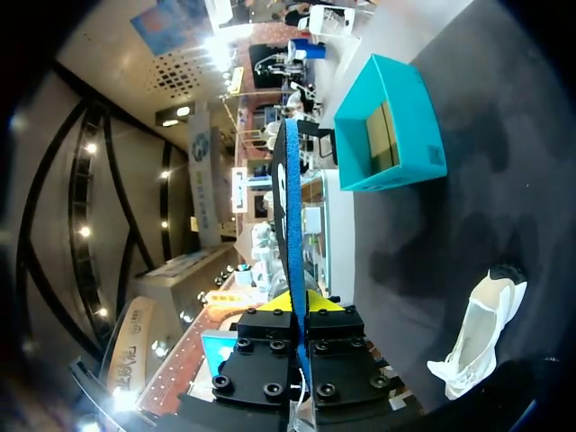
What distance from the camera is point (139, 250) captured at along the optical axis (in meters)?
4.015

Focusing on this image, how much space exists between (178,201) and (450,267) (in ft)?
24.173

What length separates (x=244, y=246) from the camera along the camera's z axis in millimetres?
6559

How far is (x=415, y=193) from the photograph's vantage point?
1.438 feet

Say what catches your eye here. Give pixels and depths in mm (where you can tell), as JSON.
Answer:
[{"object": "shoe", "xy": [477, 337]}, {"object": "insole", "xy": [290, 207], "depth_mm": 82}, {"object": "teal box", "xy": [387, 127], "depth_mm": 511}]

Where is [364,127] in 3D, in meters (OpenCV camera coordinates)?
(0.247, -0.369, 0.650)

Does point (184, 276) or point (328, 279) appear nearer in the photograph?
point (328, 279)

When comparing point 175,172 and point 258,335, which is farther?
point 175,172

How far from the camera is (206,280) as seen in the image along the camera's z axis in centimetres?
534.4

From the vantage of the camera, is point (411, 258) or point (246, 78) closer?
point (411, 258)

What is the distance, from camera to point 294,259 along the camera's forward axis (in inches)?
3.32

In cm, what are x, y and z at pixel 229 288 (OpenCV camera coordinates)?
(-232.3, 216.7, 554.1)

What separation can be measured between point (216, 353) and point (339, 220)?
1511 millimetres

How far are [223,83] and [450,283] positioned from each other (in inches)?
262.17

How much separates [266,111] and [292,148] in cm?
666.2

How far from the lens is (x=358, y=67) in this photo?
644mm

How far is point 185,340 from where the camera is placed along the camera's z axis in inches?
113.83

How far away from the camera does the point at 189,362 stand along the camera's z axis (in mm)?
2329
